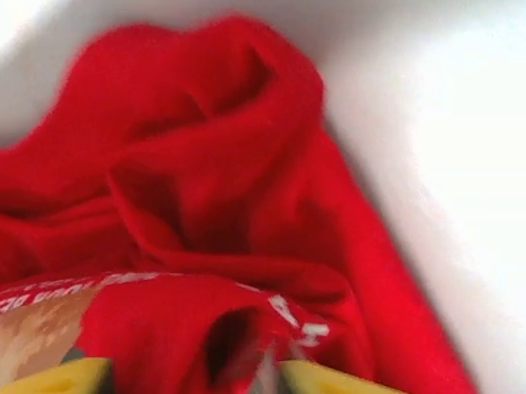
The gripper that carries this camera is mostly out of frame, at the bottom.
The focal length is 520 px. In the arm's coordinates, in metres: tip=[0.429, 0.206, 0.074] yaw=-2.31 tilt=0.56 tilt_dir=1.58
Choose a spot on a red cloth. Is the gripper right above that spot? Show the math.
Red cloth: at (183, 154)
Going straight down, the gripper lands at: (195, 384)
Gap right in the picture ≈ -0.024 m
Gap up in the picture ≈ 0.009 m
Picture right, in the arm's axes = (cos(yaw), sin(yaw)) = (cos(-2.31), sin(-2.31)) = (-0.674, -0.739)
Picture up, in the arm's axes = (-sin(yaw), cos(yaw)) = (0.739, -0.674)
Move = gap right × picture right + gap up × picture up = -0.024 × (-0.674, -0.739) + 0.009 × (0.739, -0.674) = (0.023, 0.012) m
Target = tip + move = (0.429, 0.206) + (0.023, 0.012) = (0.452, 0.218) m
Length of the move = √(0.023² + 0.012²) = 0.026 m
Lined up (within 0.02 m)? 0.026 ≥ 0.02, so no
